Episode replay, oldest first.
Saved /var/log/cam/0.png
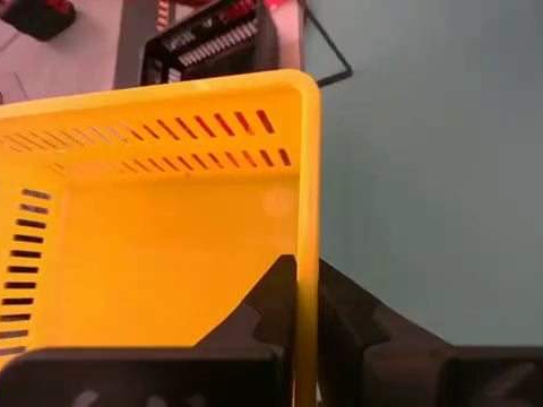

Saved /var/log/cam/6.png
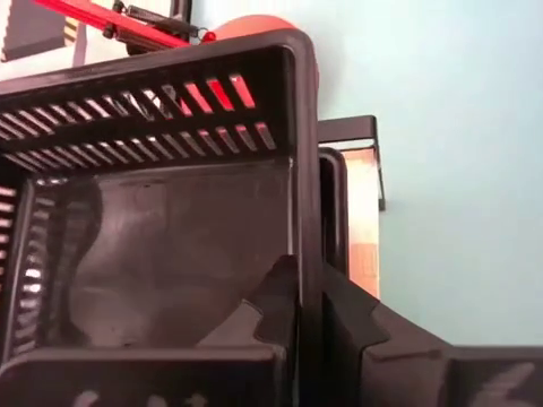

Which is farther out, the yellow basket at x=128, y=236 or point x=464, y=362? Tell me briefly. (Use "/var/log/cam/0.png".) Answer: Looks like the yellow basket at x=128, y=236.
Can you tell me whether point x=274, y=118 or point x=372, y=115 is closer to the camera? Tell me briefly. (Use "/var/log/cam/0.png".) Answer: Point x=274, y=118, by the look of it.
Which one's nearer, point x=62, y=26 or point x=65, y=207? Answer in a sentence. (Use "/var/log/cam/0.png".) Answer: Pretty sure it's point x=65, y=207.
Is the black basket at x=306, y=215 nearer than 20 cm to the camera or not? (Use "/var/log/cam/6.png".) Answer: yes
